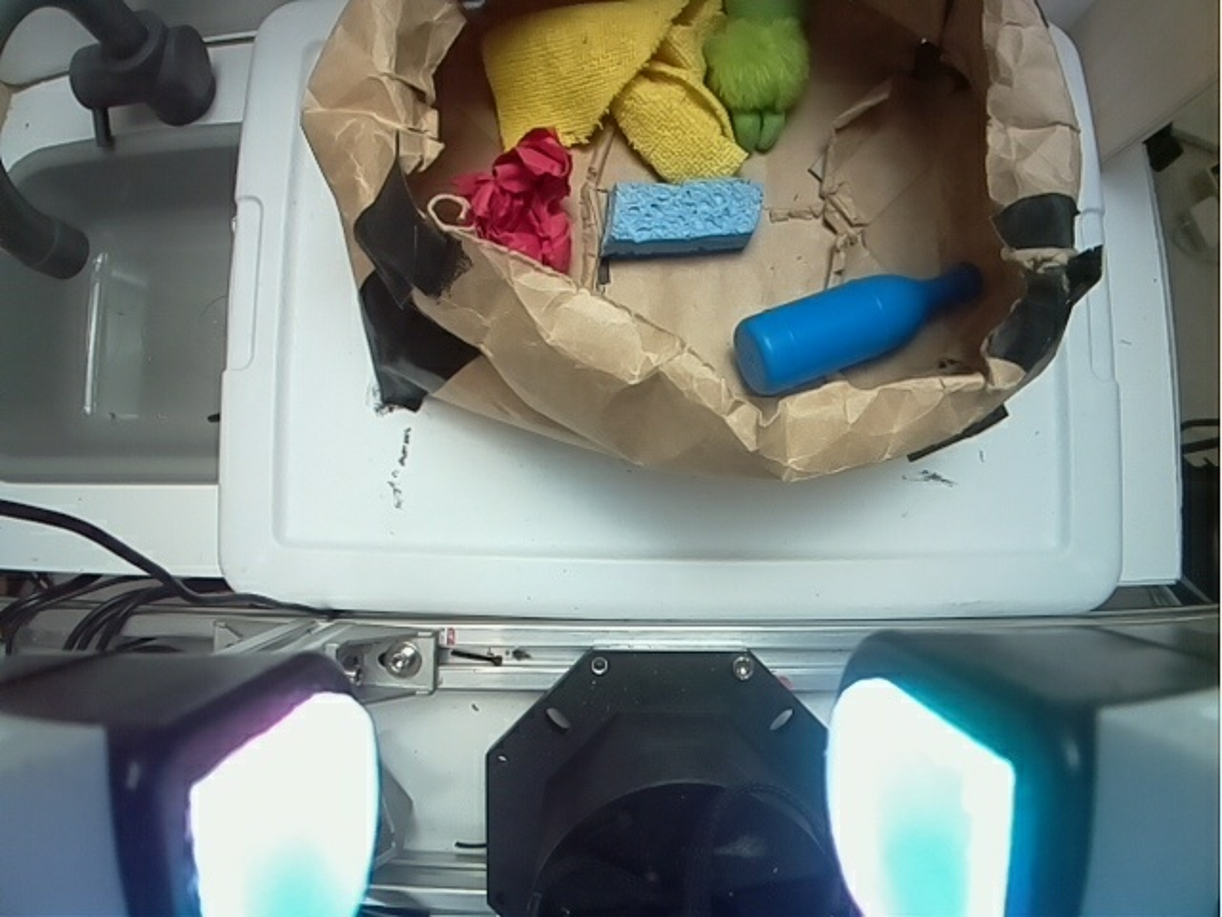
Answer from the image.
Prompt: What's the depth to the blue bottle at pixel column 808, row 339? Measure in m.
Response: Approx. 0.258 m.

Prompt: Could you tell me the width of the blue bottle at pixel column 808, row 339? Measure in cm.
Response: Approx. 3.4 cm.

